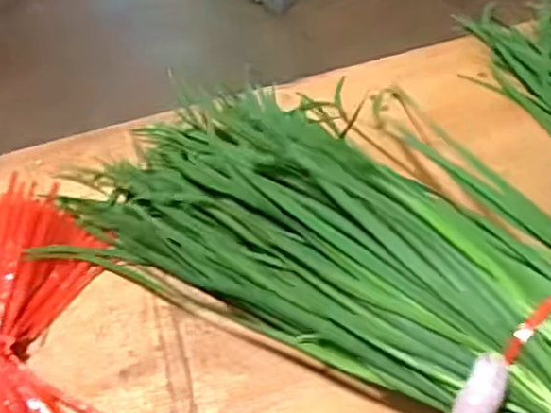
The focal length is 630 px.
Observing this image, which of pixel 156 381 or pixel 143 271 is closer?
pixel 156 381

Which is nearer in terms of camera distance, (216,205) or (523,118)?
(216,205)

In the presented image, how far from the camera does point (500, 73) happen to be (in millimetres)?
616

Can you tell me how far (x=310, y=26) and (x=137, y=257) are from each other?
125.2cm

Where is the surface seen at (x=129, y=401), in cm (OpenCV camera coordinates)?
(-10.1, 13.6, 44.1)

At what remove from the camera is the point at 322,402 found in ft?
1.419

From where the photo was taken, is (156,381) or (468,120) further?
(468,120)

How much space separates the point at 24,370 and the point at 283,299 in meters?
0.186

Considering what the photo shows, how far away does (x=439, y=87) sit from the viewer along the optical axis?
2.027 feet

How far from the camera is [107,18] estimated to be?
176.1cm

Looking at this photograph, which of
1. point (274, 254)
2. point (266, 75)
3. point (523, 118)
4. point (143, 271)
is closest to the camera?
point (274, 254)

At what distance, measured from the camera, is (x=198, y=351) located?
461mm

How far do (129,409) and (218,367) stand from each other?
67 mm

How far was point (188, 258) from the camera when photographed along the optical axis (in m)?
0.474

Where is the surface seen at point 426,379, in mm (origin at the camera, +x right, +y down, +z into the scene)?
(88, 101, 367)

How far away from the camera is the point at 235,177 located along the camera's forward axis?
0.470 meters

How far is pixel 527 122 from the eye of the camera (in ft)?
1.911

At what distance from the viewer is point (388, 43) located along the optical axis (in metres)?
1.634

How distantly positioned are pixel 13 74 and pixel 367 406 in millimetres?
1898

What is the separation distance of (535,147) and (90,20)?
4.909 ft

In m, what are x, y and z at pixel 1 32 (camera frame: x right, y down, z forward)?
(-0.835, -0.529, 1.963)

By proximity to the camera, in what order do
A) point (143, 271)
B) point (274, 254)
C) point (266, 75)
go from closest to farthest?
point (274, 254)
point (143, 271)
point (266, 75)
